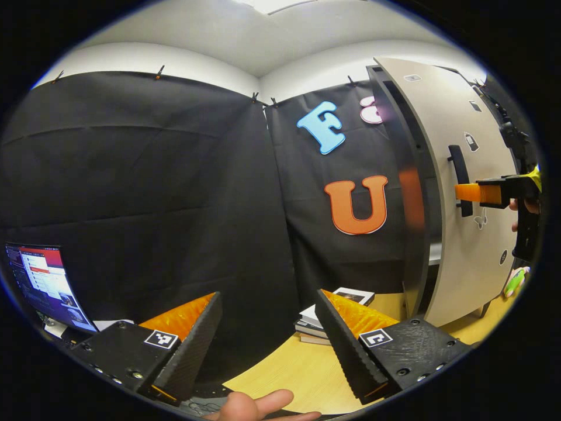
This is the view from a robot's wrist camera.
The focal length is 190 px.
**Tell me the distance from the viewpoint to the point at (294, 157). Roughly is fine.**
Approximately 1017 millimeters.

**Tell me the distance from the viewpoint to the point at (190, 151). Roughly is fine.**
Approximately 675 millimeters.

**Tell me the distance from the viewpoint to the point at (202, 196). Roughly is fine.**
Approximately 721 millimeters.

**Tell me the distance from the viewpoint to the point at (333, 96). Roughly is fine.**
Approximately 889 millimeters.

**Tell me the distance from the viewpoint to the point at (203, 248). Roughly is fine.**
Approximately 716 millimeters.

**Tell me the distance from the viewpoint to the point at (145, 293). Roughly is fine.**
Approximately 508 millimeters.

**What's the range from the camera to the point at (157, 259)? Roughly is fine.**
About 569 millimeters.

